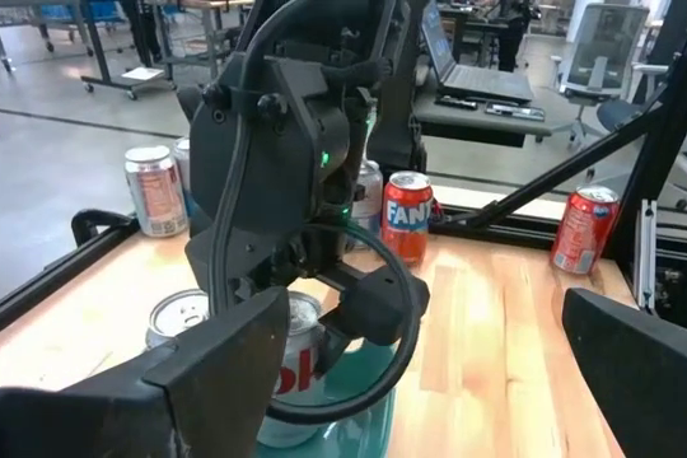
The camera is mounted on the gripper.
Q: Does the orange can at [409, 191] lie closer than 30 in to the tips of the claw? Format: JSON
A: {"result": true}
